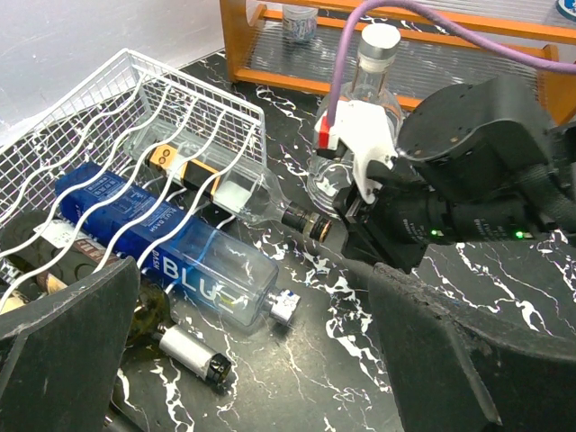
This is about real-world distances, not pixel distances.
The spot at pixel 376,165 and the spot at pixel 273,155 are 27 cm apart.
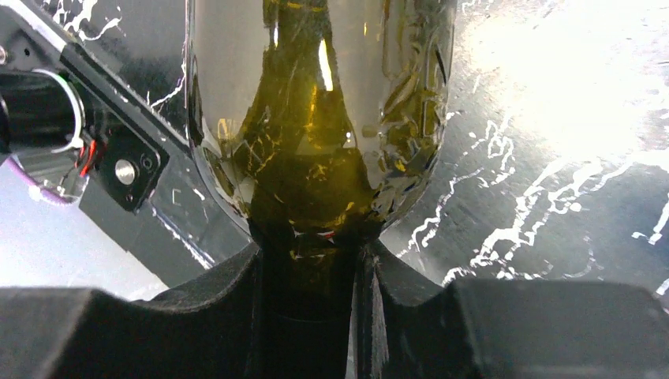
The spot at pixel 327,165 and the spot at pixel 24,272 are 46 cm apart.
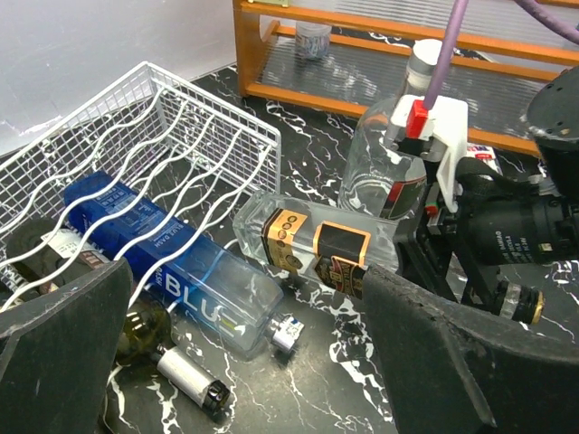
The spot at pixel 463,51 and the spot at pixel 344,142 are 31 cm apart.
